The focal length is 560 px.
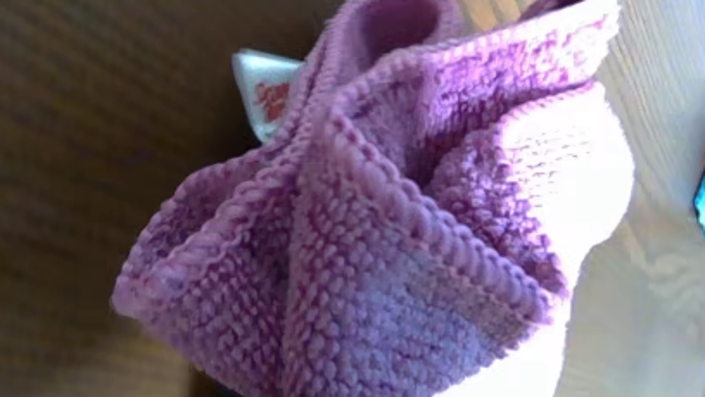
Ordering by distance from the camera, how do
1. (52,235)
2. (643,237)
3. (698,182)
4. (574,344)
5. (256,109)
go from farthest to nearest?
(698,182)
(643,237)
(574,344)
(256,109)
(52,235)

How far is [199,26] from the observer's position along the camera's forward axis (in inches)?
4.14

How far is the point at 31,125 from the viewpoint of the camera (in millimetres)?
85

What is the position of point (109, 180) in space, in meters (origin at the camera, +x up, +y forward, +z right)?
(0.003, 0.097, -0.044)

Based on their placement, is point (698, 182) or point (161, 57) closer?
point (161, 57)

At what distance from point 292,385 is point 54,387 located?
5.4 centimetres

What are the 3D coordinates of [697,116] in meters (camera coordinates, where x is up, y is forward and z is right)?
(0.068, 0.479, 0.280)

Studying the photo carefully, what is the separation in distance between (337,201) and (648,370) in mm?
527

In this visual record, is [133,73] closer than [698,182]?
Yes

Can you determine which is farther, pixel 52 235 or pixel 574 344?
pixel 574 344

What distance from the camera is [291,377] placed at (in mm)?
70

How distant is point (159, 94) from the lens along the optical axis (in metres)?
0.10

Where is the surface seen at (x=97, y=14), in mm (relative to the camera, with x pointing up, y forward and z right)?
(31, 89, -43)

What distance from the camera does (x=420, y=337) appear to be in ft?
0.24

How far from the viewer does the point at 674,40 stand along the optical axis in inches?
14.96

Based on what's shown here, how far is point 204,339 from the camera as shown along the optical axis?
7.4 centimetres

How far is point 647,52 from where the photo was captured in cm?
33.7

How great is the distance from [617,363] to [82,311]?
406mm

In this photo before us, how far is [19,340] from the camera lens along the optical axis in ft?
0.30

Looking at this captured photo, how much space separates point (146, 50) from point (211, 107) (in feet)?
0.06

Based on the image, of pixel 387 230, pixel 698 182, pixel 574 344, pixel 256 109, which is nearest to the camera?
pixel 387 230

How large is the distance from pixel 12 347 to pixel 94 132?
0.126 ft
